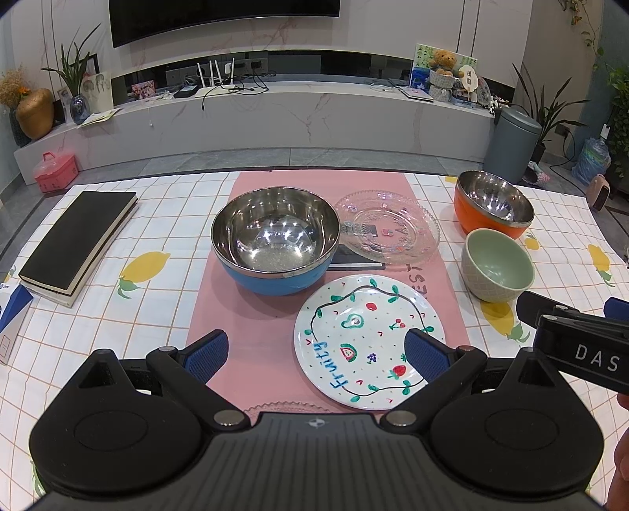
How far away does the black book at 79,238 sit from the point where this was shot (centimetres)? 33.4
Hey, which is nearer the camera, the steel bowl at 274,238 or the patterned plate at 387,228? steel bowl
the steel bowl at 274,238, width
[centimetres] 12.3
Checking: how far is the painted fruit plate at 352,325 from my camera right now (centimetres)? 28.8
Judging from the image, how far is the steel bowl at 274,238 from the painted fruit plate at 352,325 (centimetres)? 12.9
